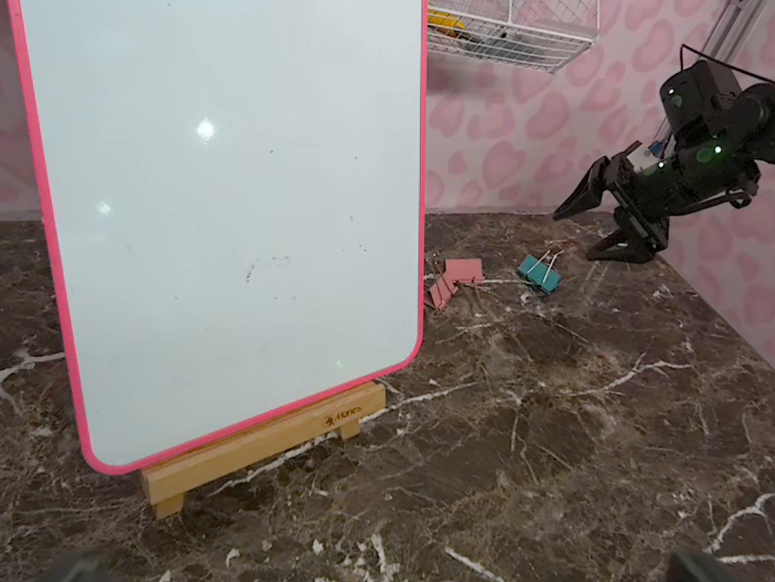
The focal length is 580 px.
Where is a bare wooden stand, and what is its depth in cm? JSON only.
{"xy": [182, 473], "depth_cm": 38.5}
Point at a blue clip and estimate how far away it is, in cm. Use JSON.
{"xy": [535, 270], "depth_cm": 74.5}
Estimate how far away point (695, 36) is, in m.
0.842
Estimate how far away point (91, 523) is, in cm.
40.3
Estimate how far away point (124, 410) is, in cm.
37.3
